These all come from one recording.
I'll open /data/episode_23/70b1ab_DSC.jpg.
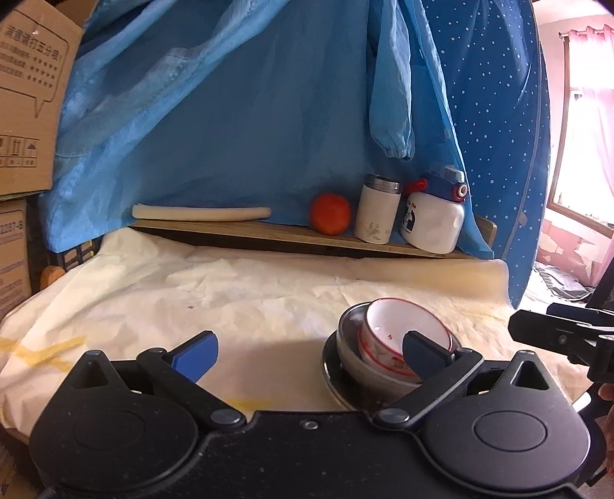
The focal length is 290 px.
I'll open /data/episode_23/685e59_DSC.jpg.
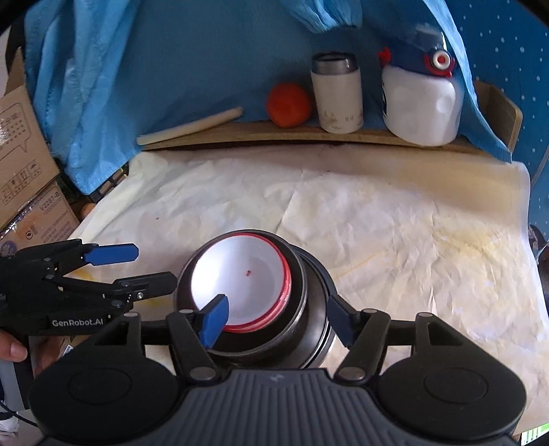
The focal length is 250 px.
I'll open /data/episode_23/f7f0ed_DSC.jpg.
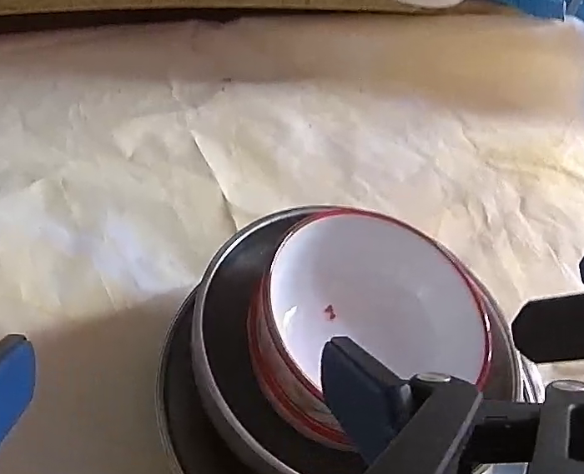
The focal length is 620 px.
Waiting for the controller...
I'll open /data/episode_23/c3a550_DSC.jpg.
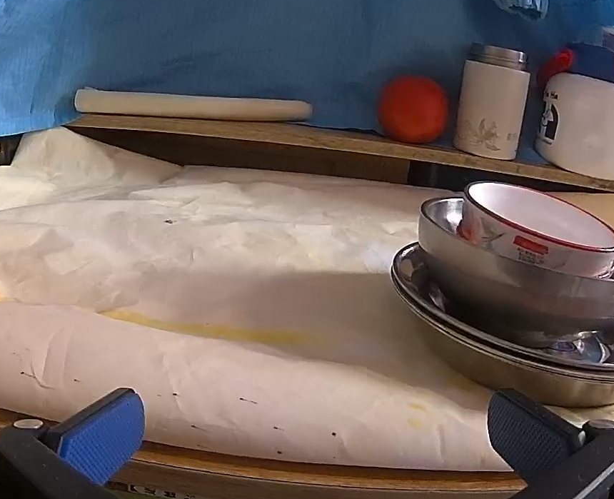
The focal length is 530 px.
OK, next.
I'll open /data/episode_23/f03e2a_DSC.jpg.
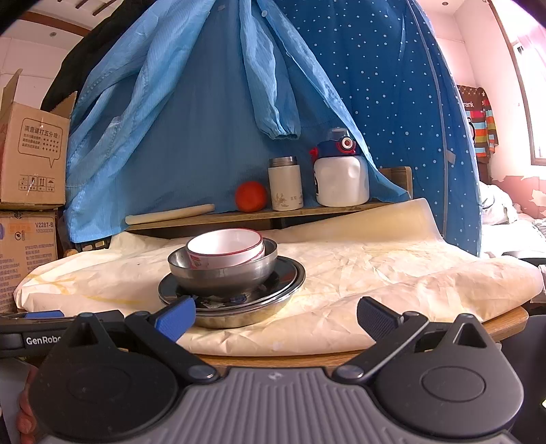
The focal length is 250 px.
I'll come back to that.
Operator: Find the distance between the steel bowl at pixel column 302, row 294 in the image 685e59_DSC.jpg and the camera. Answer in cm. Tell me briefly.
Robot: Its depth is about 20.3cm.
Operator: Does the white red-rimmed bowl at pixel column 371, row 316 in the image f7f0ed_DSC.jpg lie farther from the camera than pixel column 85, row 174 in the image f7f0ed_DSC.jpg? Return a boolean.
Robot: false
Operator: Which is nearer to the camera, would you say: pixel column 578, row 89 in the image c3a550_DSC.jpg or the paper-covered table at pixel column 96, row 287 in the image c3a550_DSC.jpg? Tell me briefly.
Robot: Pretty sure it's the paper-covered table at pixel column 96, row 287 in the image c3a550_DSC.jpg.
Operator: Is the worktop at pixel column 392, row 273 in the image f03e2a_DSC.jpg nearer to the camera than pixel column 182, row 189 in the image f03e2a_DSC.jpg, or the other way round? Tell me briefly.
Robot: Should be the worktop at pixel column 392, row 273 in the image f03e2a_DSC.jpg.
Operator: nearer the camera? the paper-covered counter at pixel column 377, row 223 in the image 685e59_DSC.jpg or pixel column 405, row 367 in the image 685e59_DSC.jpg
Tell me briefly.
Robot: Pixel column 405, row 367 in the image 685e59_DSC.jpg is in front.
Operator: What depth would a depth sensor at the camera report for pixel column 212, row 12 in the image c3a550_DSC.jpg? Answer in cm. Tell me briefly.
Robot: Roughly 49.9cm from the viewpoint.
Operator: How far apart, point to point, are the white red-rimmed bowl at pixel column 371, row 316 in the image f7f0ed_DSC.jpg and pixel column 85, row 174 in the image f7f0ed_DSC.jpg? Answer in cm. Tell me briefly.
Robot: Looks like 17.1cm.
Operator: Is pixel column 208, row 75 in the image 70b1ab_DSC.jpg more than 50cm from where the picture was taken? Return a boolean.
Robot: false
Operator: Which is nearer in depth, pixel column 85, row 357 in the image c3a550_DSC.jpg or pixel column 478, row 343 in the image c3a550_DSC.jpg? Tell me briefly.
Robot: Pixel column 85, row 357 in the image c3a550_DSC.jpg is closer to the camera.
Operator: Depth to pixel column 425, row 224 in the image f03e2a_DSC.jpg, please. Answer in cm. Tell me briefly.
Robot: Approximately 41.5cm.
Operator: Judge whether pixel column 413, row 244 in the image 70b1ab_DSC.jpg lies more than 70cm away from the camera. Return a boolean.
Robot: false
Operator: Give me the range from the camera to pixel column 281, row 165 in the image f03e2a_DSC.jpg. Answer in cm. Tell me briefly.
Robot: The depth is 49.1cm.
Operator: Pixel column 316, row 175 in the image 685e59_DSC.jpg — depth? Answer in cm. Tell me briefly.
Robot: About 37.8cm from the camera.
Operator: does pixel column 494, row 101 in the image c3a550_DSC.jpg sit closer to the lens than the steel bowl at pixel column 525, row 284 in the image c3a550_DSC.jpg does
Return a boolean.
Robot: false
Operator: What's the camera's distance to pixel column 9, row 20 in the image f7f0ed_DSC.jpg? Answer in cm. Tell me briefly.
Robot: Pixel column 9, row 20 in the image f7f0ed_DSC.jpg sits about 35.4cm away.
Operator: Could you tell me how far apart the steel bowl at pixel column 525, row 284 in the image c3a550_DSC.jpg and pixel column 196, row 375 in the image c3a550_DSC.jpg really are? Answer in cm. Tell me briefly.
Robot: Around 14.1cm, point to point.
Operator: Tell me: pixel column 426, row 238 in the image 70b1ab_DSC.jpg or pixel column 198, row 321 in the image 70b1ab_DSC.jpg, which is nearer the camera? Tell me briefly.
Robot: Pixel column 198, row 321 in the image 70b1ab_DSC.jpg is closest.
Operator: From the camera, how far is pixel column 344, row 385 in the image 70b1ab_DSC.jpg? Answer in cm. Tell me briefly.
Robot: I'd estimate 22.1cm.
